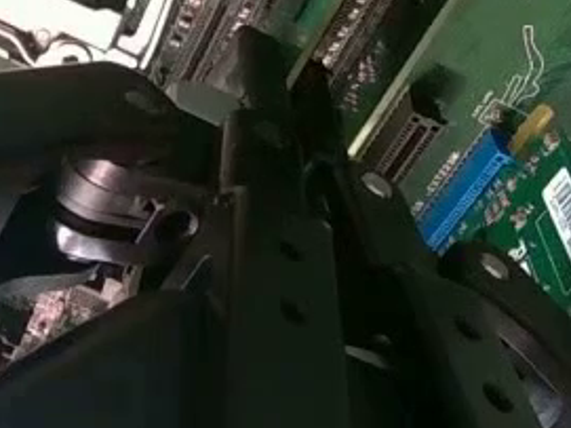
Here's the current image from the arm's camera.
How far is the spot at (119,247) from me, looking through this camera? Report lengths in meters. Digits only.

0.113

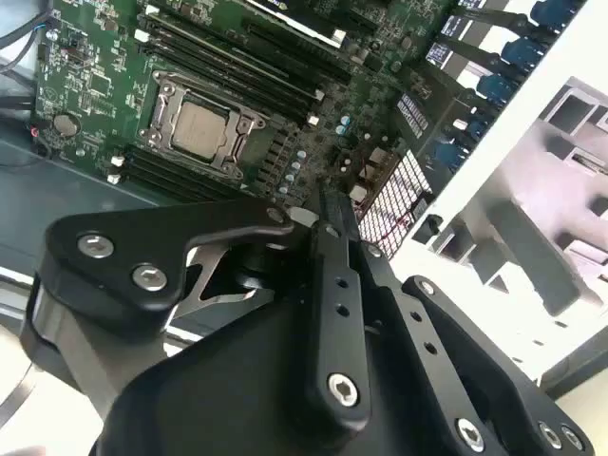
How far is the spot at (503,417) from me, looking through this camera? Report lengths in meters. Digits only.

0.088

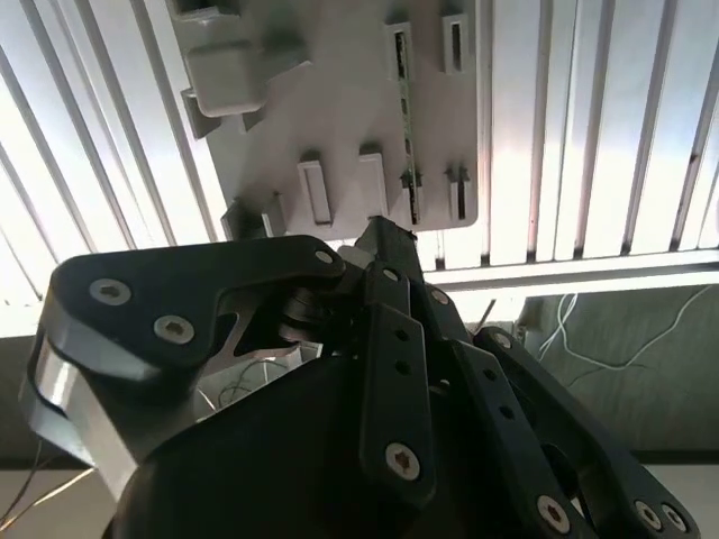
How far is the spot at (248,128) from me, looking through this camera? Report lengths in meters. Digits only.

0.310

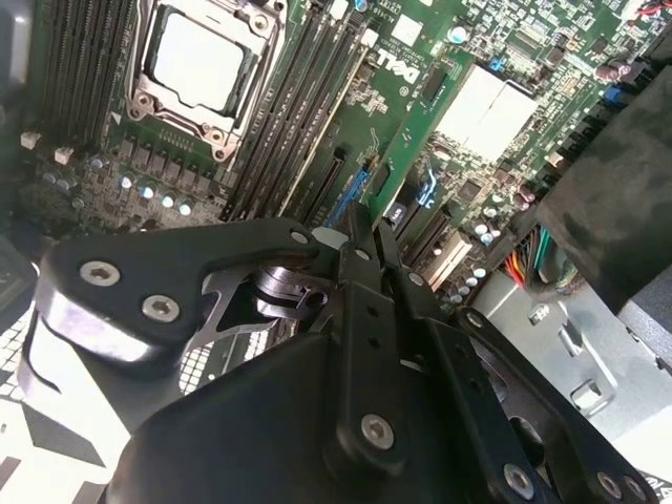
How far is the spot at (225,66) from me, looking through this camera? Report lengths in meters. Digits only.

0.233

